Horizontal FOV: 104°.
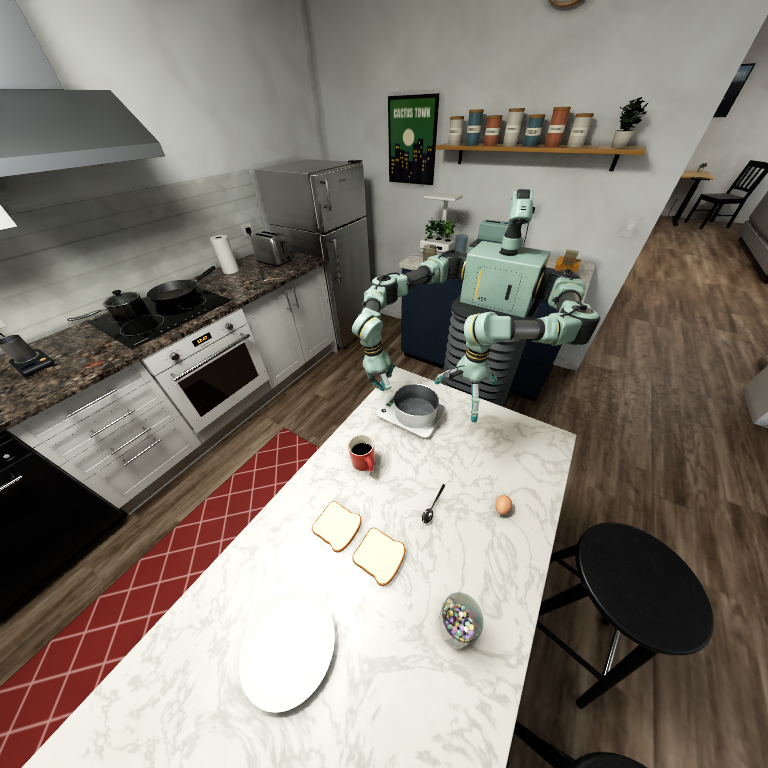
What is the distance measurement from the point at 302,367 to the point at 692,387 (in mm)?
3261

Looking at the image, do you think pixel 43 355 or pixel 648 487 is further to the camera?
pixel 648 487

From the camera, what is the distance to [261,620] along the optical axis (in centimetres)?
67.3

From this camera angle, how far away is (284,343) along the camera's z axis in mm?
2312

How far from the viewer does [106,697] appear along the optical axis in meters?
0.60

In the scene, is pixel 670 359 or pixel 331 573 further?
pixel 670 359

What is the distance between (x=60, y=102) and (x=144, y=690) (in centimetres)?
202.1

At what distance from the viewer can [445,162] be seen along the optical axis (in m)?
2.23

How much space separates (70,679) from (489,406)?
6.926 feet

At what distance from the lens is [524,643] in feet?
2.10

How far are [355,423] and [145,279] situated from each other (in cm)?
181.0

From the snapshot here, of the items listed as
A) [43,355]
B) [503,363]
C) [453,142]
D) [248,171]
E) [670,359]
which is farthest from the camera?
[670,359]

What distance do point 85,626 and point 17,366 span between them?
125.3 cm

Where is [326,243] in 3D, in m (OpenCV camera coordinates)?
(-0.434, -1.060, 2.255)

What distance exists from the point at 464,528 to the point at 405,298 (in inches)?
74.86

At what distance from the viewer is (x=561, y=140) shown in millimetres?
1832

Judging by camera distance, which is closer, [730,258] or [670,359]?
[670,359]

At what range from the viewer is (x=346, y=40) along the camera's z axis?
2.12m

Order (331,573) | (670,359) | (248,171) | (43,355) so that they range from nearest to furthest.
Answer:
(331,573)
(43,355)
(248,171)
(670,359)

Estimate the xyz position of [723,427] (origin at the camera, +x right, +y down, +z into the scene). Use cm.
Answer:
(243.1, 31.1, 213.9)

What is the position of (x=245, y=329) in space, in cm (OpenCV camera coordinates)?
(-88.9, -35.0, 191.7)

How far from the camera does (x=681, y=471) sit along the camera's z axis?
1901 millimetres

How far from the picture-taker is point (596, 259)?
2.09 meters
